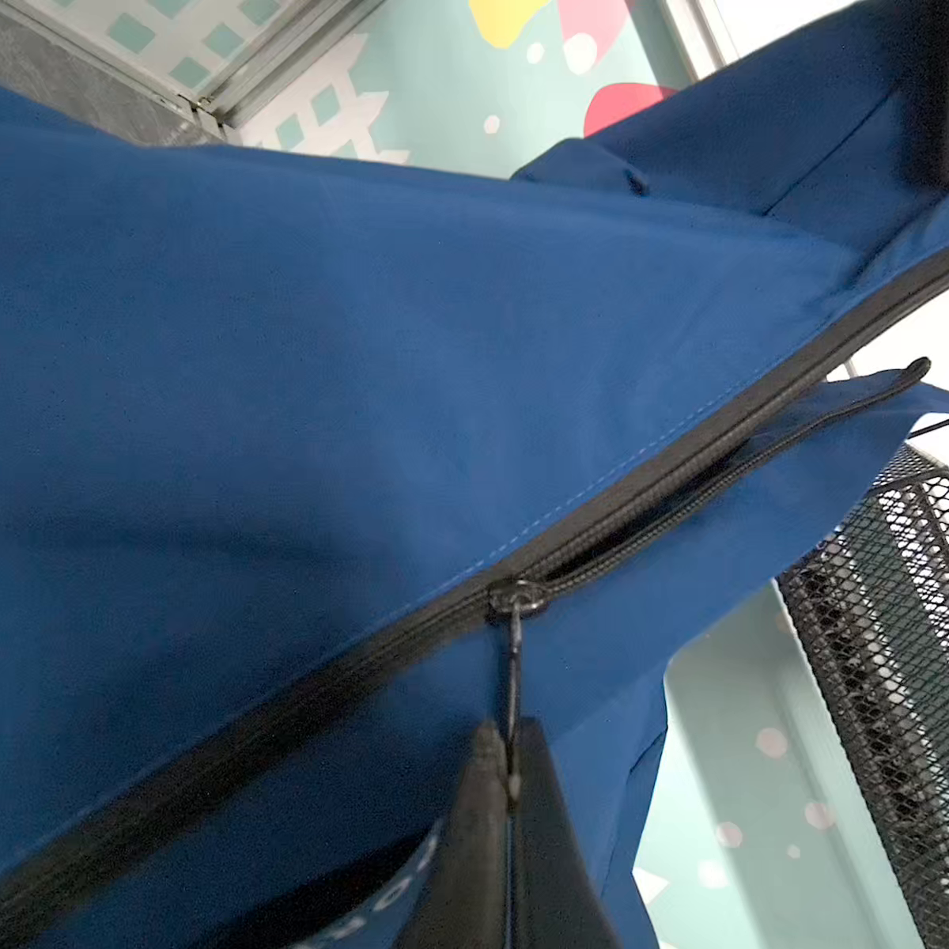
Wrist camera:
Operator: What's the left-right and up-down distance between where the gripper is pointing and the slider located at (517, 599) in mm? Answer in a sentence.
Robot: Lining up the fingers on the slider located at (517, 599) means moving them 1 mm right and 18 mm up.
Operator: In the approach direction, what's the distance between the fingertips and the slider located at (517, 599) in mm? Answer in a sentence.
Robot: The slider located at (517, 599) lies ahead of the gripper tips, along the gripper axis, by 20 mm.
